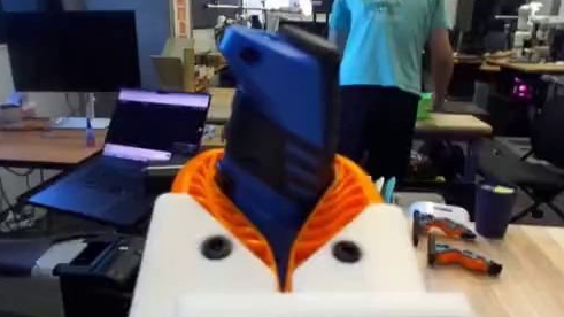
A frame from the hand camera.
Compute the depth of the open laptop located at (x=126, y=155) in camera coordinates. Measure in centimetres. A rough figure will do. Somewhere near 111 centimetres.
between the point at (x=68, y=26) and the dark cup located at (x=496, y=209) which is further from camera The point at (x=68, y=26) is the more distant one.
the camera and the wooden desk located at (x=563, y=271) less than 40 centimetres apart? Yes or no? no
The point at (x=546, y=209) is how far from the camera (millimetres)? That's 2950 millimetres.
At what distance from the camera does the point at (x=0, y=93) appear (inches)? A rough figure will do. It's 75 inches away.
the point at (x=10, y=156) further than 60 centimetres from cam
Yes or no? yes
